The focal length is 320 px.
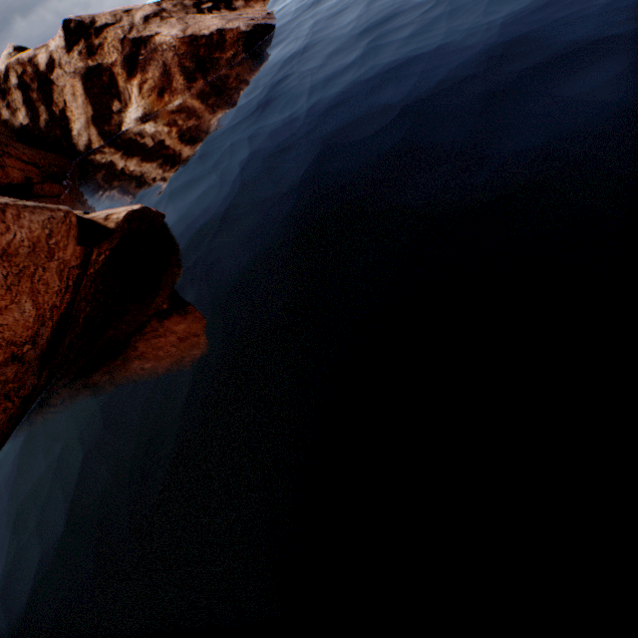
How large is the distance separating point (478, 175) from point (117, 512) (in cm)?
1597

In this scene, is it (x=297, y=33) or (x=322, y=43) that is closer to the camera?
(x=322, y=43)

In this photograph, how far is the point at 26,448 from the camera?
13.3 metres

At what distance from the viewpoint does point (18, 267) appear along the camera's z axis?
12539mm

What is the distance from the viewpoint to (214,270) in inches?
574

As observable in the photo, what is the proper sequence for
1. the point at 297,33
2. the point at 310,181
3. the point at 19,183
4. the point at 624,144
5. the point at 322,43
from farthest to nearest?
1. the point at 19,183
2. the point at 297,33
3. the point at 322,43
4. the point at 310,181
5. the point at 624,144

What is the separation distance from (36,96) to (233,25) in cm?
2585

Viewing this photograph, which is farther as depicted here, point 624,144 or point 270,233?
point 270,233

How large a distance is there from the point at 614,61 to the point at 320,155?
11.4m

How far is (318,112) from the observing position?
18891mm

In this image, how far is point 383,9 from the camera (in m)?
23.6

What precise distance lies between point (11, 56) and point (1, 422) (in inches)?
2032

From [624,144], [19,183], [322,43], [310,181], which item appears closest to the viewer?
[624,144]

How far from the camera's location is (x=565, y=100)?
11156 millimetres

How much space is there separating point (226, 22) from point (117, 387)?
39408 millimetres

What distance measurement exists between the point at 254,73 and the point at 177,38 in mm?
12078

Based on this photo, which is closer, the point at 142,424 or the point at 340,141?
the point at 142,424

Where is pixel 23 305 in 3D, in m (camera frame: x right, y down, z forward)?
(-12.04, -0.55, 12.99)

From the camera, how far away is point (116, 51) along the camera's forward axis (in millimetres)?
34594

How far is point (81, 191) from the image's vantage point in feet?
104

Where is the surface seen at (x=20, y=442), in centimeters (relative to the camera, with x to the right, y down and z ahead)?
(-1283, 529, 1370)

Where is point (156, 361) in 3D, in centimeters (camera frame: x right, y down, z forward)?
(-659, 171, 1289)

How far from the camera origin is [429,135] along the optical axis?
13328 mm
